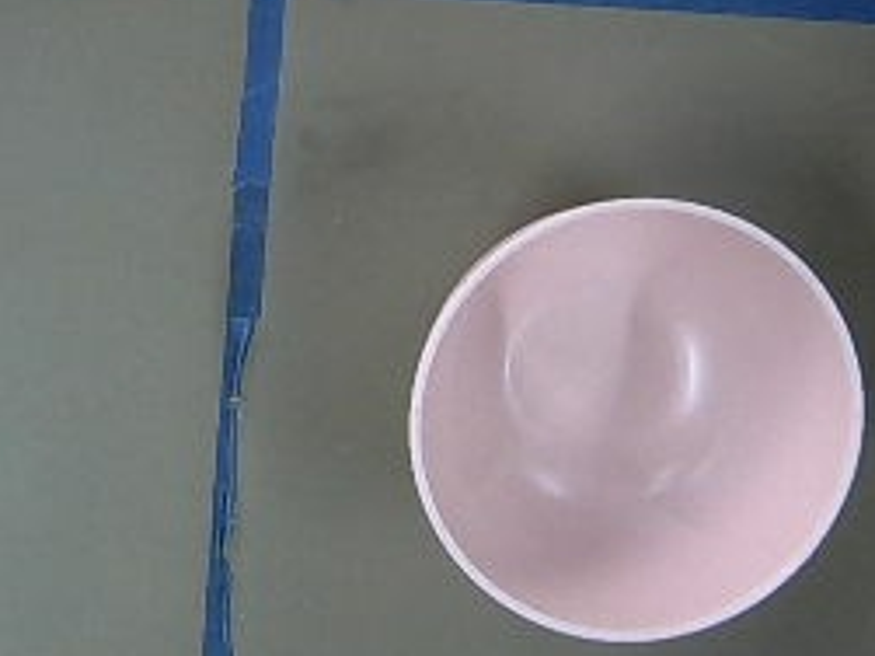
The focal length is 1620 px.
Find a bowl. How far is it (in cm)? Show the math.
Location: (643, 416)
Edge pixels: (637, 200), (637, 640)
Size in pixels = 640 − 200 = 440 px
Physical size ≈ 11.8 cm
Distance from the camera = focal length × physical size ÷ size in pixels = 1620 × 11.8 ÷ 440 = 43.4 cm
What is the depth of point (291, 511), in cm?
48.1
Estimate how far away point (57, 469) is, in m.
0.476
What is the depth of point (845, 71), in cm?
46.7
